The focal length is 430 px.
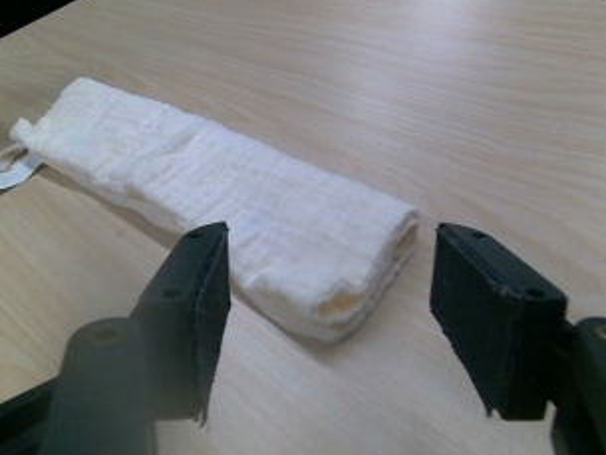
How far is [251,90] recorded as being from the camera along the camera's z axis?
309 millimetres

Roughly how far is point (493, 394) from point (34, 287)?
0.220 metres

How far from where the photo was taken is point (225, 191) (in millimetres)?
212

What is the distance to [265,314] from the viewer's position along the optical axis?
0.183 m

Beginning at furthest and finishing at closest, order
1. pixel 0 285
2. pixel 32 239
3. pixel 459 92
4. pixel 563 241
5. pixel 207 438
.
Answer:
1. pixel 459 92
2. pixel 32 239
3. pixel 0 285
4. pixel 563 241
5. pixel 207 438

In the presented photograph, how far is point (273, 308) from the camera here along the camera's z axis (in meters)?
0.175

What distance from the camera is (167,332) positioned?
0.070m

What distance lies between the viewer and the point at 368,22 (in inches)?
13.71

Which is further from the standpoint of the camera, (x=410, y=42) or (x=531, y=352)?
(x=410, y=42)

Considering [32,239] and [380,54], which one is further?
[380,54]

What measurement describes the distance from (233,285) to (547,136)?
178mm

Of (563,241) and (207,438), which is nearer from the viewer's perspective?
(207,438)

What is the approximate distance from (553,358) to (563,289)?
0.114m

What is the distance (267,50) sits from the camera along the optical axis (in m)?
0.346

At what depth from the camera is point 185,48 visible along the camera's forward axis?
1.231ft

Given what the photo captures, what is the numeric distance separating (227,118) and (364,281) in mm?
172

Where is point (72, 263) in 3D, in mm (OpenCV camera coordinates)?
(-121, 19, 223)

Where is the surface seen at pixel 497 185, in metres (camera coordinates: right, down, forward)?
(0.093, -0.020, 0.209)

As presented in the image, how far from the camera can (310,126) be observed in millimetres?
267

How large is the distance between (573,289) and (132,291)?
0.621 feet

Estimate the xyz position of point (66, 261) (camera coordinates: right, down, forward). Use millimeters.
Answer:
(-125, 18, 224)

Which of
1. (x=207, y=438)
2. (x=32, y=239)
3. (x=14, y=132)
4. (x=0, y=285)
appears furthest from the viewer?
(x=14, y=132)

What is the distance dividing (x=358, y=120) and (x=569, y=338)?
209 millimetres
